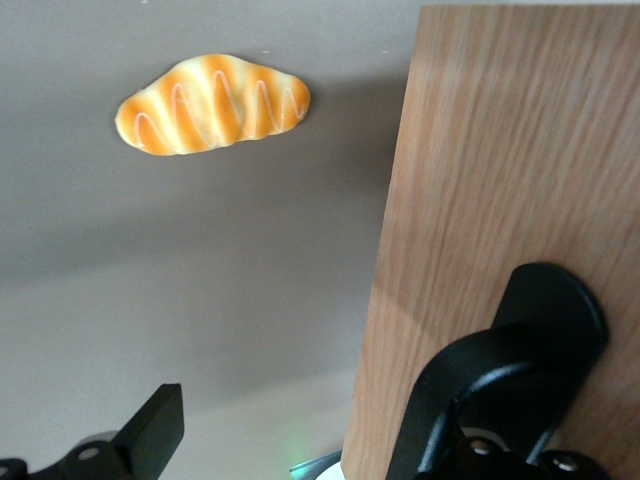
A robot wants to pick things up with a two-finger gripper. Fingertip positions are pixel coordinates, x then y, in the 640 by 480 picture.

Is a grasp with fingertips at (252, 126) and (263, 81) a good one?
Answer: No

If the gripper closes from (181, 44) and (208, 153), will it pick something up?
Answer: Yes

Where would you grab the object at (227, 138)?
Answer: [[202, 36], [228, 153]]

